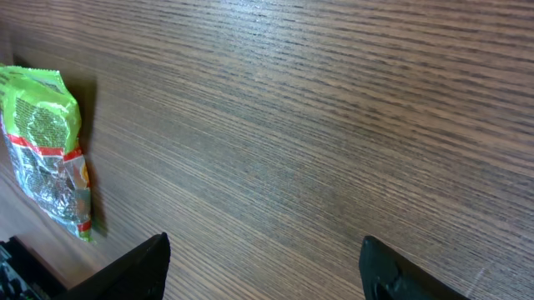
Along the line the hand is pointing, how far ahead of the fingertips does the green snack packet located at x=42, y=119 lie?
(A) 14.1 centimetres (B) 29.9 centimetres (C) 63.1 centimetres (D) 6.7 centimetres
(A)
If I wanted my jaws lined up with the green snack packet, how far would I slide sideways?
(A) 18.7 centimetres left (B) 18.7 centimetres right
(A)
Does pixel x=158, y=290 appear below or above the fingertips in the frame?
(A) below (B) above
(A)
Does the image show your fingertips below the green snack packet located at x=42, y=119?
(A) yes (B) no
(A)
